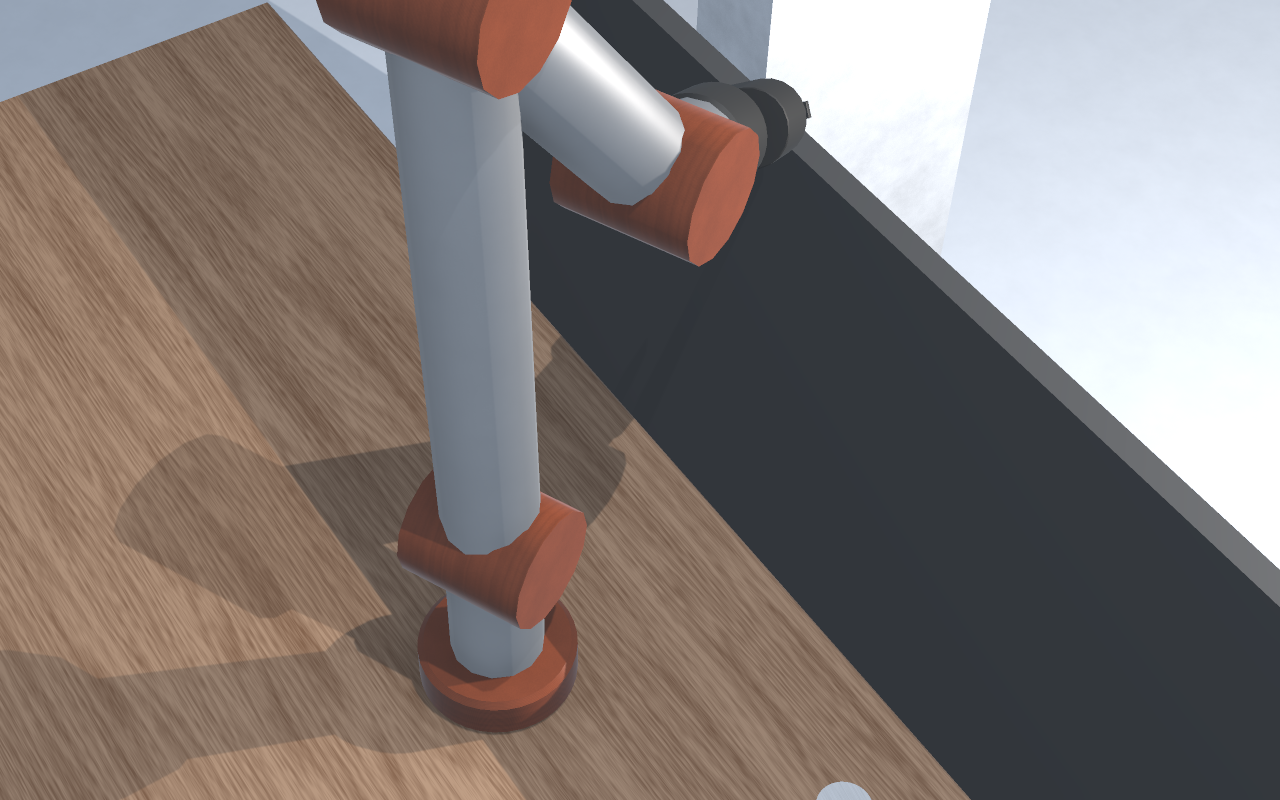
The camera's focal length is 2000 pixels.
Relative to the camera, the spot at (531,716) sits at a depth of 1.32 meters.
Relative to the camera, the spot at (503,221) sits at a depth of 1.00 meters.
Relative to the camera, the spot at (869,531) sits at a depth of 1.57 meters.
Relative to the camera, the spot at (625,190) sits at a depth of 1.07 meters.
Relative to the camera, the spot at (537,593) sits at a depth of 1.23 meters.
